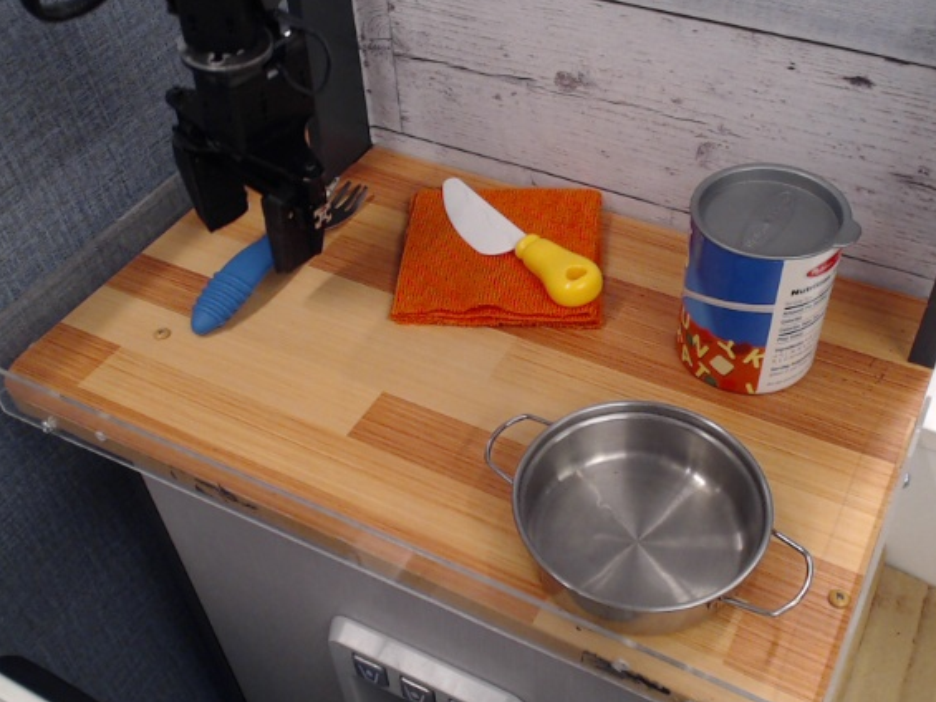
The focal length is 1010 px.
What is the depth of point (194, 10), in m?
0.415
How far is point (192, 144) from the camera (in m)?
0.490
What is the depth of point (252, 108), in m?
0.449
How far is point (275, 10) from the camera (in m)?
0.434
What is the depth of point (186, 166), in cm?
49.4
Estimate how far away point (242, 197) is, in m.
0.530
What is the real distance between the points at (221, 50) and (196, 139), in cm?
7.4
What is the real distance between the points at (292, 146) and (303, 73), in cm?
3.4
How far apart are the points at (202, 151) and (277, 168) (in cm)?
6.3
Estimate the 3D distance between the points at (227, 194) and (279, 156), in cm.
7.6
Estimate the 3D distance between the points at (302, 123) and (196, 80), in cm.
5.1
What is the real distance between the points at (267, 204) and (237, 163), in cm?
3.4
